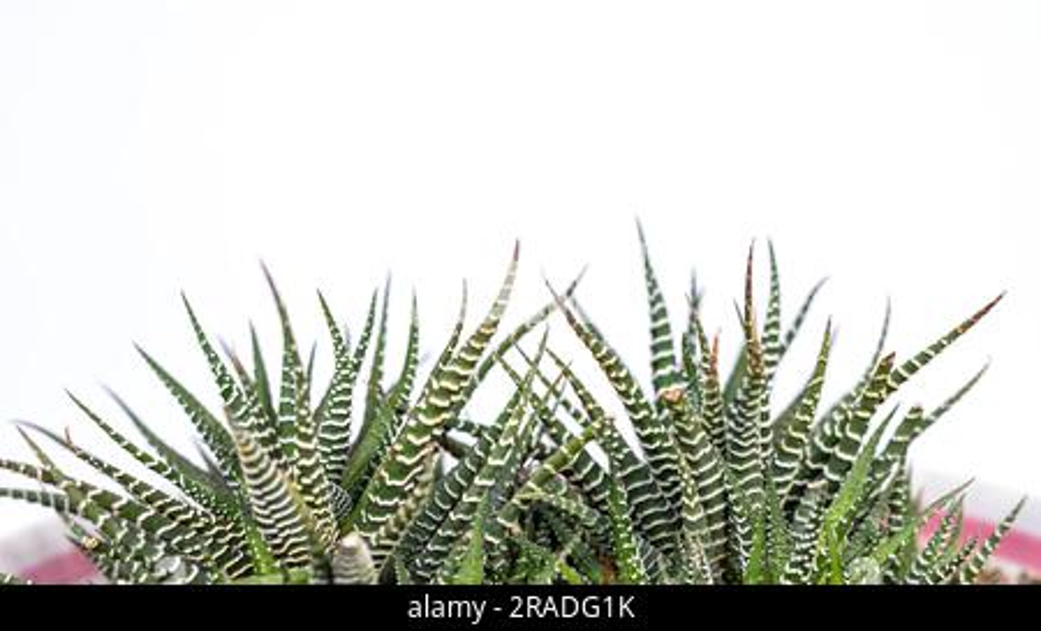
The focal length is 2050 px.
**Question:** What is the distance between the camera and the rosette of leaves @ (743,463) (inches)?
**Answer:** 16.5

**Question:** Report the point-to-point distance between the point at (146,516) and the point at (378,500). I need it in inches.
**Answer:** 1.8

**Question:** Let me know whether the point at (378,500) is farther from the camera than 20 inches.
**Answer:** no

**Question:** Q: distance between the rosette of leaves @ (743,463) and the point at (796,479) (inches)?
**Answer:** 0.6

